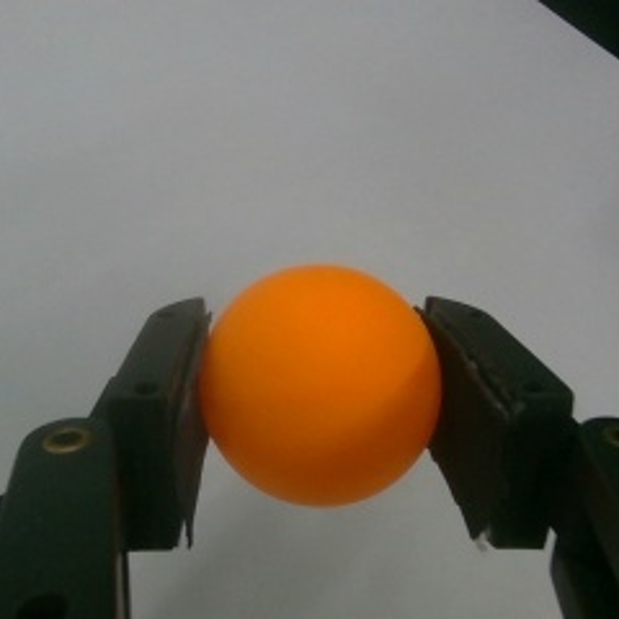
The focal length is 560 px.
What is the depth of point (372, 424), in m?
0.07
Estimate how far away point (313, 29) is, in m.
0.31
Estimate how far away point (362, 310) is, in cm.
7.3
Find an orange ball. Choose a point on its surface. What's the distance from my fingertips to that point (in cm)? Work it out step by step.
Where the fingertips would meet: pixel (308, 346), depth ~ 11.4 cm
Orange ball: pixel (318, 372), depth ~ 6.9 cm
Forward = object depth - fingertip depth = 6.9 - 11.4 = -4.5 cm
Right of the fingertips ~ -0.3 cm
Down from the fingertips ~ 0.0 cm
Straight-line distance = sqrt(forward**2 + right**2 + down**2) = sqrt((-4.5)**2 + (-0.3)**2 + 0.0**2) = 4.5 cm
